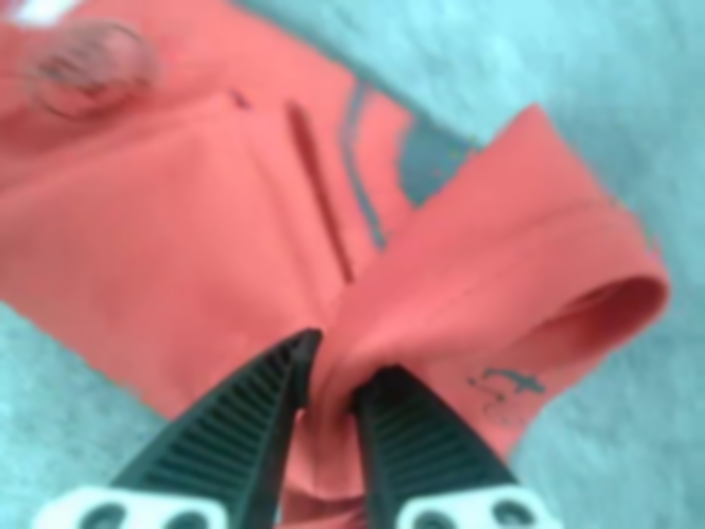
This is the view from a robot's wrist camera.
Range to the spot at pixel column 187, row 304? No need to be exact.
The spot at pixel column 187, row 304 sits about 0.15m away.

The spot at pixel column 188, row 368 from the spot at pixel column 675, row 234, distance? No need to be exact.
Looks like 0.16m.

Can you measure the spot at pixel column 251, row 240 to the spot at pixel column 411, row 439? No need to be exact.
The distance is about 0.08m.

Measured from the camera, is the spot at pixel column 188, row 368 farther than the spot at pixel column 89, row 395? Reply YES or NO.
NO

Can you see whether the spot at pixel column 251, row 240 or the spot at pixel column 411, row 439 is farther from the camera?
Probably the spot at pixel column 251, row 240.

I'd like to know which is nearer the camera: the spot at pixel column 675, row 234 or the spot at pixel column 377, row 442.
The spot at pixel column 377, row 442 is in front.

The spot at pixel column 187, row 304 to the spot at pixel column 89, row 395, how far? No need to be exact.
Approximately 0.06m.

